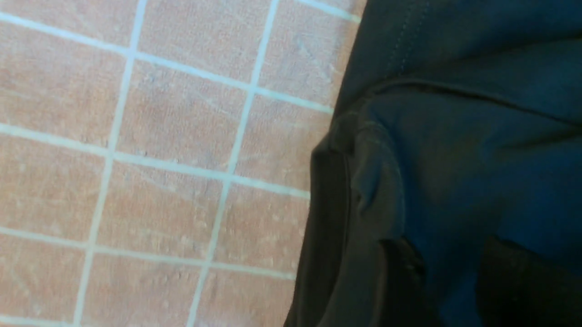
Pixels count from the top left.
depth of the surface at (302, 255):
190 millimeters
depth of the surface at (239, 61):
169 millimeters
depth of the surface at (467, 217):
175 millimeters
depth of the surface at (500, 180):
173 millimeters
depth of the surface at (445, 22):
173 millimeters
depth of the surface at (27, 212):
162 millimeters
